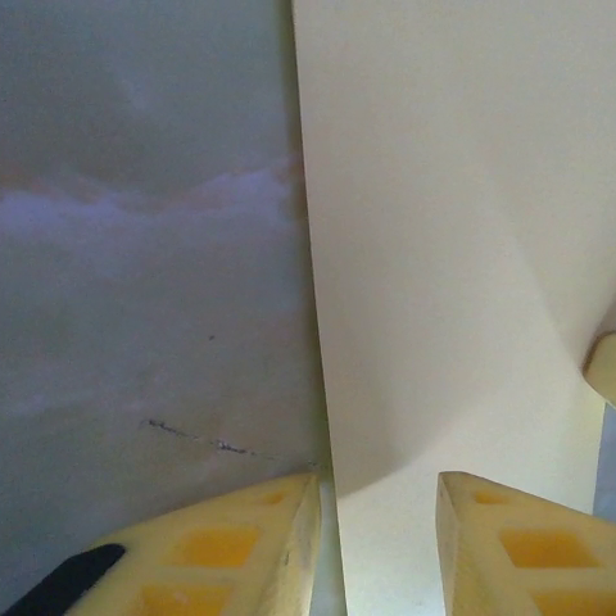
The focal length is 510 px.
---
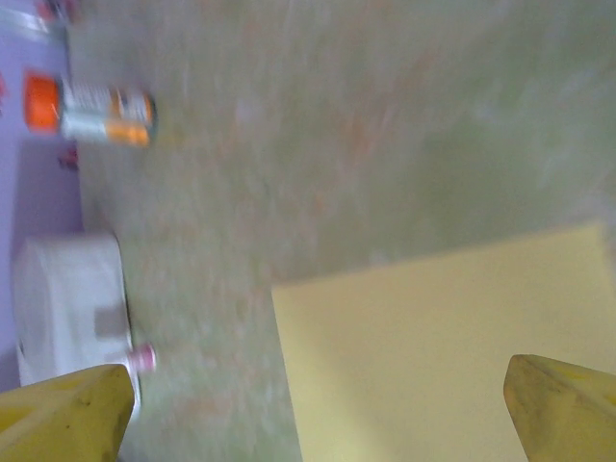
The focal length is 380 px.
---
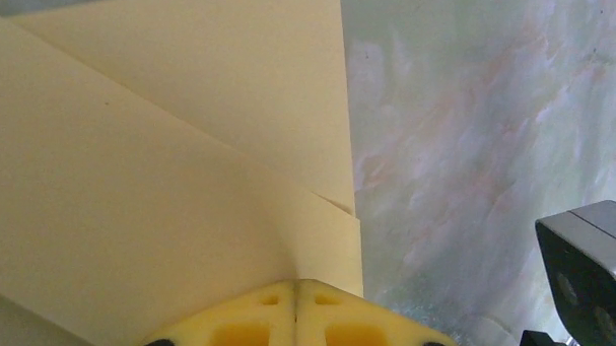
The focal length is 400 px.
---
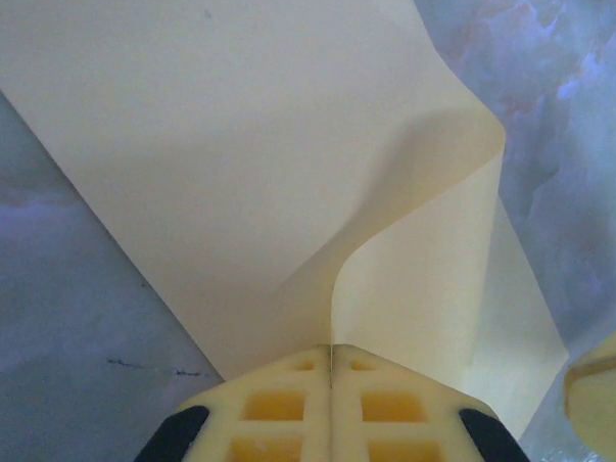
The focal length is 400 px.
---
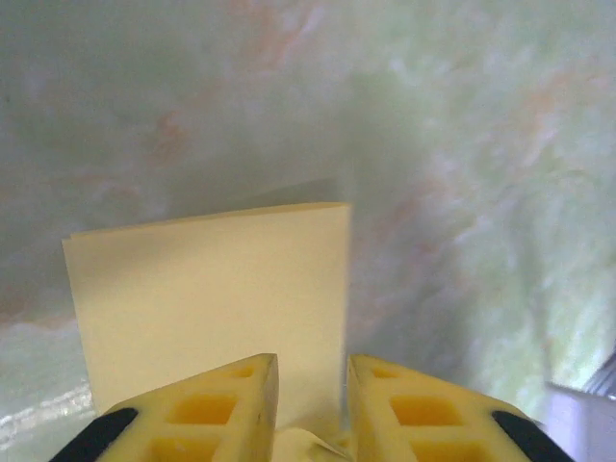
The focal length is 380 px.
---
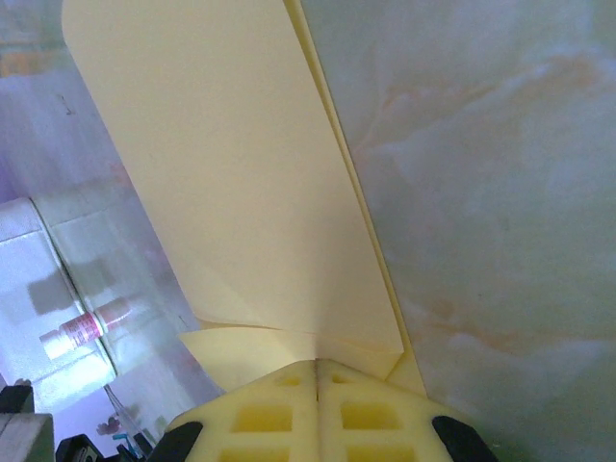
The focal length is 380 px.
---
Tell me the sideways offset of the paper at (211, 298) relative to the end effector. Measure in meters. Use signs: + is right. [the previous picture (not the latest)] -0.036
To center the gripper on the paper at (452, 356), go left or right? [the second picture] right
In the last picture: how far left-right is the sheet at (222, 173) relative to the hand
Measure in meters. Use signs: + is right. -0.024
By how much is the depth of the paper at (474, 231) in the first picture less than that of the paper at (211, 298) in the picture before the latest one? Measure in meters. 0.035
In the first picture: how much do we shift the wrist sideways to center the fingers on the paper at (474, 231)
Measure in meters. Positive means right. 0.019
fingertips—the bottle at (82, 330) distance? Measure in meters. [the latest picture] 0.373
